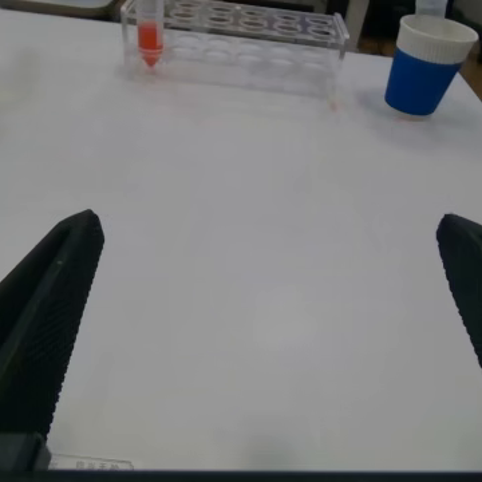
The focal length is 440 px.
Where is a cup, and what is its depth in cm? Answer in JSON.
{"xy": [435, 40], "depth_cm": 42.0}
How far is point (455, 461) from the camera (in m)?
0.224
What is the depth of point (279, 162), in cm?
40.5
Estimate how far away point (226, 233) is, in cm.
32.9
